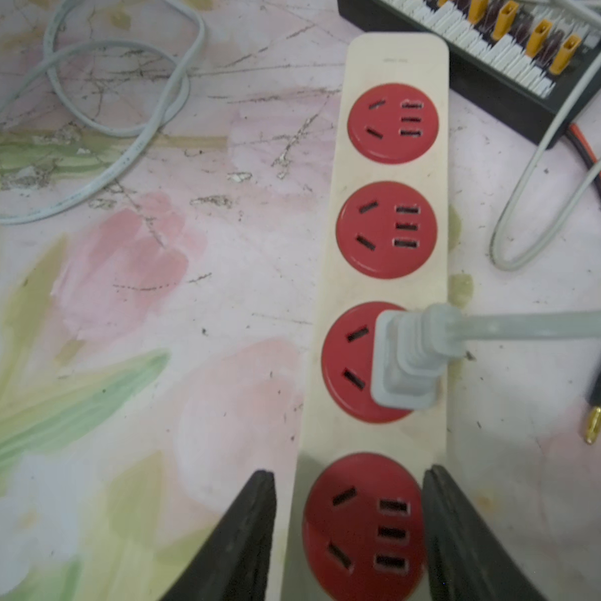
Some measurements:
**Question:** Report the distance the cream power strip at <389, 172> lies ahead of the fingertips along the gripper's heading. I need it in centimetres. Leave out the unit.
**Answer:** 7.5

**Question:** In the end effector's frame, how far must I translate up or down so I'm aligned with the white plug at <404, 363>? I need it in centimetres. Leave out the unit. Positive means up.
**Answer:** 3.5

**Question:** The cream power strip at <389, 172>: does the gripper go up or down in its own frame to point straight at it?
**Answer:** up

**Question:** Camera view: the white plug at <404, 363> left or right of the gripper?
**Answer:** right

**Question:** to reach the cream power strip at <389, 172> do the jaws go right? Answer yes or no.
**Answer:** Yes.

